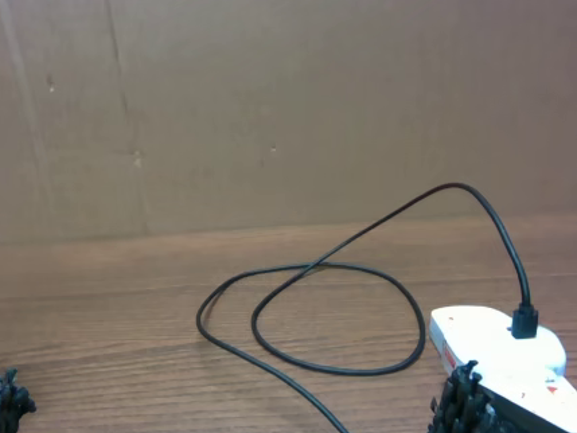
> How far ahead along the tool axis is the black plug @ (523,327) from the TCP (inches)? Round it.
7 inches.
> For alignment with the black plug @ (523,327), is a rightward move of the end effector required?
Yes.
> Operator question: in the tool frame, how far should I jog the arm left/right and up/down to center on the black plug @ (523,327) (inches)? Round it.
Right 8 inches, down 4 inches.
